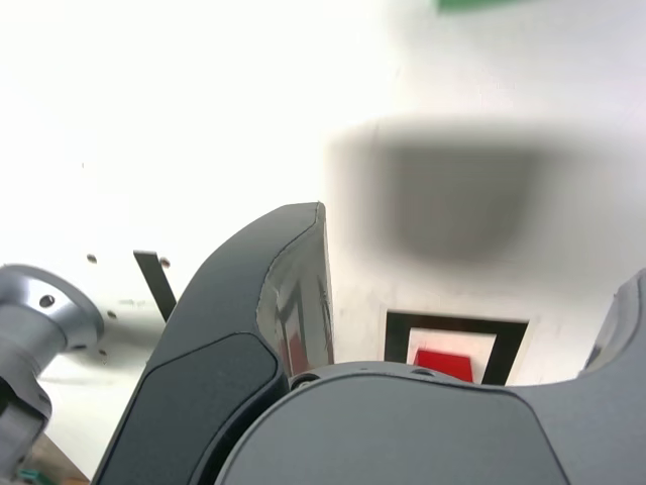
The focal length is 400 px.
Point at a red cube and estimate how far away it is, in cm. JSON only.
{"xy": [444, 362], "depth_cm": 30.5}
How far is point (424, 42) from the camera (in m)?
0.179
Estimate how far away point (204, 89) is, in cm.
21.0
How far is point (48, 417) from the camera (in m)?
0.316
